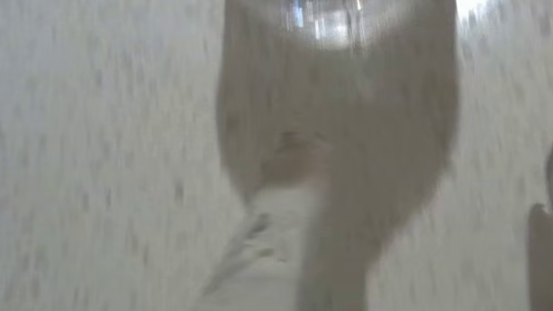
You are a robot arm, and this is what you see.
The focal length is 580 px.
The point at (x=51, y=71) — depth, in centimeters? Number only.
18.4

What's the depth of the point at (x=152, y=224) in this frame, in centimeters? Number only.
17.0

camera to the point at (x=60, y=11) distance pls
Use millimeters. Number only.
184

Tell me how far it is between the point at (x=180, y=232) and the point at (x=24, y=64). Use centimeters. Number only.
6.9

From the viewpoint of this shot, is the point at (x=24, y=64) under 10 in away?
Yes.

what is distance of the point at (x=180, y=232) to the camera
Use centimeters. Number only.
16.7

